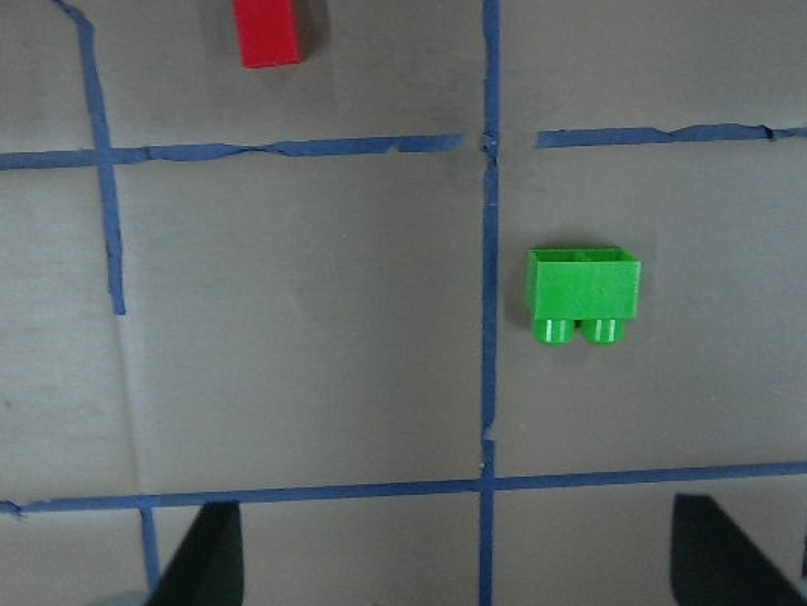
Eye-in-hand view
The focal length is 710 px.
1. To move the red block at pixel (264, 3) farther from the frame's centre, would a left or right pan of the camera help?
right
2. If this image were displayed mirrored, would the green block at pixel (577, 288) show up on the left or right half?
left
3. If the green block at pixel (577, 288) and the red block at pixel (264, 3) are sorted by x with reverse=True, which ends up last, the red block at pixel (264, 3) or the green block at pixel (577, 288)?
the red block
